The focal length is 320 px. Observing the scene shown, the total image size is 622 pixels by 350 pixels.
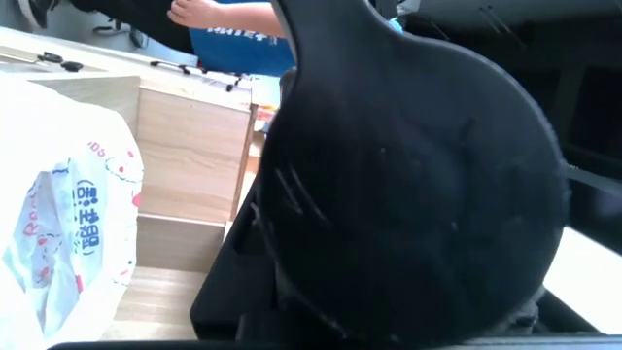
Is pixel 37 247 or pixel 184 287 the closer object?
pixel 37 247

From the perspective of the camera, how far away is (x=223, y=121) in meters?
0.76

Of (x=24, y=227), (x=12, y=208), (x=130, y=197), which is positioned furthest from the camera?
(x=130, y=197)

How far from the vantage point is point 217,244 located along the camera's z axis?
2.636 feet

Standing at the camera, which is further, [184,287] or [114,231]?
[184,287]

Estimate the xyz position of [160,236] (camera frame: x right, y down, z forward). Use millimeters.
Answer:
(-370, 157, 776)

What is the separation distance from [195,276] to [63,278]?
1.284 feet

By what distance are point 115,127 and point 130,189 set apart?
5.26 inches

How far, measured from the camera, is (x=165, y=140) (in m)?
0.74

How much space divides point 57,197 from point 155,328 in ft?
1.20

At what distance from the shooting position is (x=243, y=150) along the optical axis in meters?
0.78

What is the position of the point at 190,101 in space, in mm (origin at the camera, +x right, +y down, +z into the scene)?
(-279, -165, 728)

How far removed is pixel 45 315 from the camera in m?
0.42

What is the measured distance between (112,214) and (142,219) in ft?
1.05

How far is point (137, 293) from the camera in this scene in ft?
2.32

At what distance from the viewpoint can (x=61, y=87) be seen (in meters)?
0.40

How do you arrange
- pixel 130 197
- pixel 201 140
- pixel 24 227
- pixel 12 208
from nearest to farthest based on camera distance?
1. pixel 12 208
2. pixel 24 227
3. pixel 130 197
4. pixel 201 140

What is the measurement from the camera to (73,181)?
41.5 cm

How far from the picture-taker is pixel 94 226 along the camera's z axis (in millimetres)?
455

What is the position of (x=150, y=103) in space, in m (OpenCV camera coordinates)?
(-0.363, -0.157, 0.711)

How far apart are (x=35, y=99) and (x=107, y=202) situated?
209 mm

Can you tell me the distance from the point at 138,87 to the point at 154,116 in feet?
0.23
